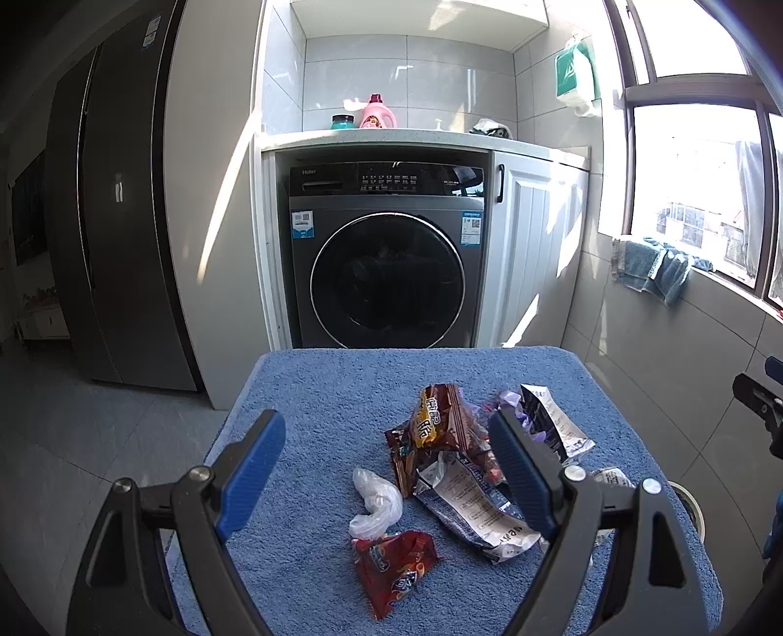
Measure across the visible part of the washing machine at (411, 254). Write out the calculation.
Actual size ≈ 60.0 cm
Opposite edges: (291, 253), (483, 256)
Apparent size = sqrt((483 - 291)^2 + (256 - 253)^2) = 192 px
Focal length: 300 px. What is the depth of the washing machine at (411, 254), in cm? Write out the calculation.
Depth = focal length * actual size / apparent size = 300 * 60.0 / 192 = 93.8 cm
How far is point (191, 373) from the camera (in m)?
1.015
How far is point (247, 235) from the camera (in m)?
0.765
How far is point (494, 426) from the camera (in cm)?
10.6
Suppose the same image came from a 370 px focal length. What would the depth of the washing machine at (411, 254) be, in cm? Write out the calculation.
Depth = focal length * actual size / apparent size = 370 * 60.0 / 192 = 115.6 cm
